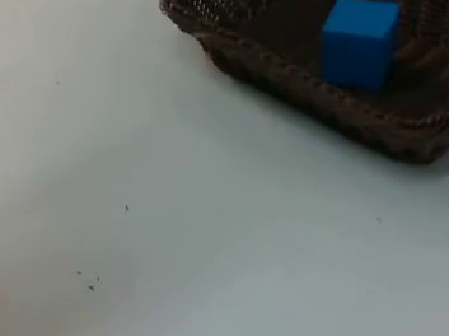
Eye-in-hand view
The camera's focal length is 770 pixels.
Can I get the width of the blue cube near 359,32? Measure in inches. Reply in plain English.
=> The blue cube near 359,32 is roughly 2.2 in across.
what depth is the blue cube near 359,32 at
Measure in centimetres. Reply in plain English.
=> Along the camera's viewing axis, the blue cube near 359,32 is 59.4 cm out.
